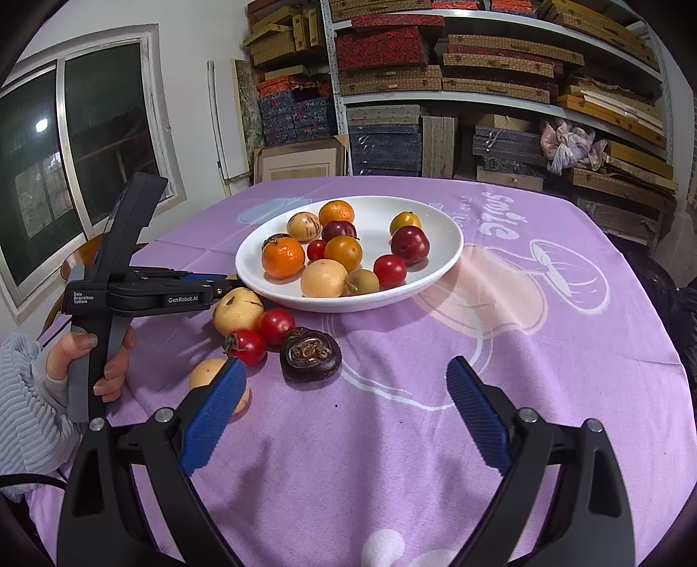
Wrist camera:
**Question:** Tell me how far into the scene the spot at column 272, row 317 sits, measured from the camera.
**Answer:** Estimated at 20.5 cm.

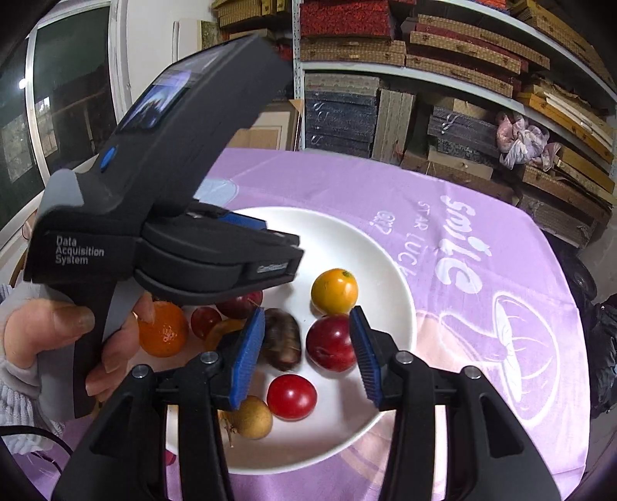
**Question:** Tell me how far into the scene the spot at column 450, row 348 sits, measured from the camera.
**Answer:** Estimated at 16.7 cm.

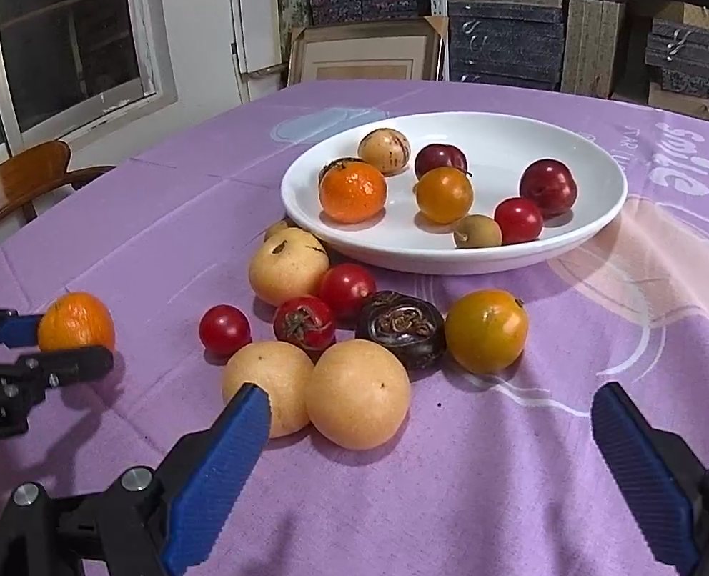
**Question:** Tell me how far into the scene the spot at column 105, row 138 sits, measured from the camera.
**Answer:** Estimated at 117.9 cm.

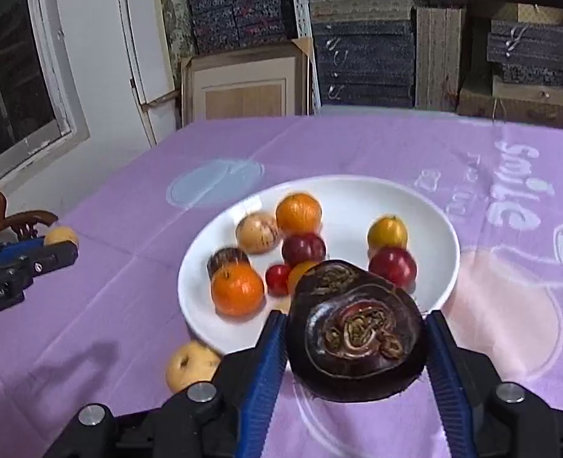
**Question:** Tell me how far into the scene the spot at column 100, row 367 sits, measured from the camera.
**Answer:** Estimated at 31.9 cm.

